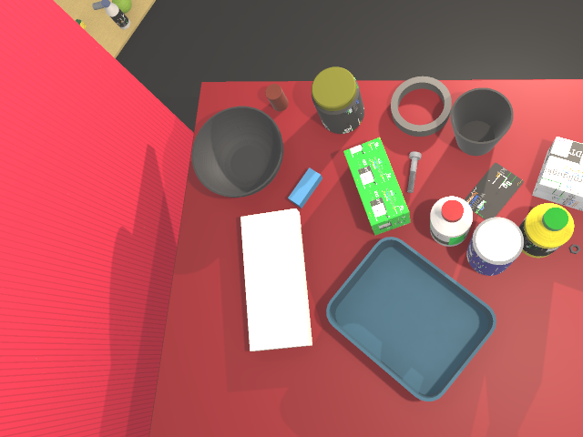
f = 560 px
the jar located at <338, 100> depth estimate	0.875 meters
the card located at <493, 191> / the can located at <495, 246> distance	0.164 meters
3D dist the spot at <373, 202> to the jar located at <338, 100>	0.168 meters
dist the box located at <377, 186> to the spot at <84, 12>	1.783 meters
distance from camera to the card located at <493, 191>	0.896 meters
